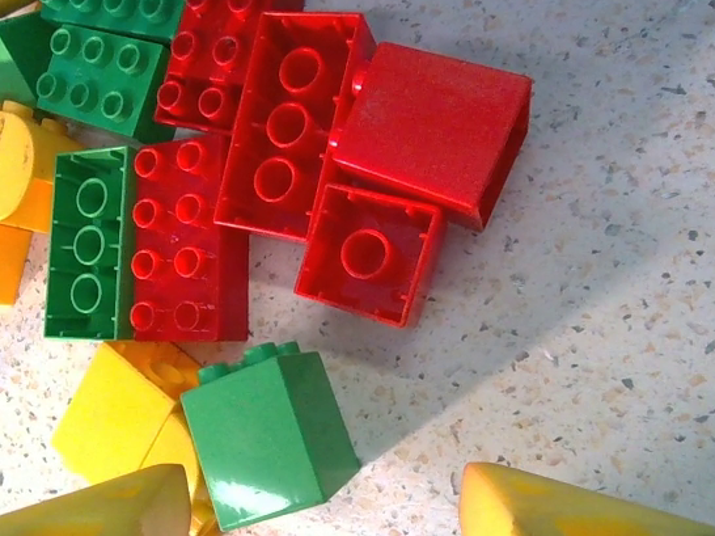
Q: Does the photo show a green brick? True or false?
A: true
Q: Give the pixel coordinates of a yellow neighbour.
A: (118, 406)
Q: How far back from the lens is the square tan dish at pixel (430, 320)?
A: not in view
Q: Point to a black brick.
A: no black brick in this image
